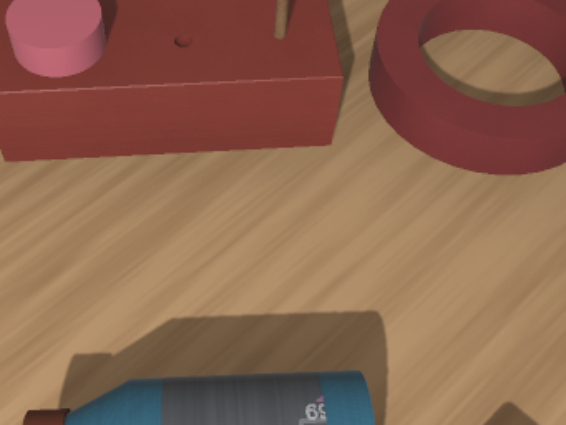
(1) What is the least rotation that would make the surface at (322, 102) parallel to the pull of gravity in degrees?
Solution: 0°
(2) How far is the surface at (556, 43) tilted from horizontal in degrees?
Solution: 90°
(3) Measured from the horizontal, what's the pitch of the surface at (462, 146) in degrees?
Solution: 90°
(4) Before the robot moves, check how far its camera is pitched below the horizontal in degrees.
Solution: 53°
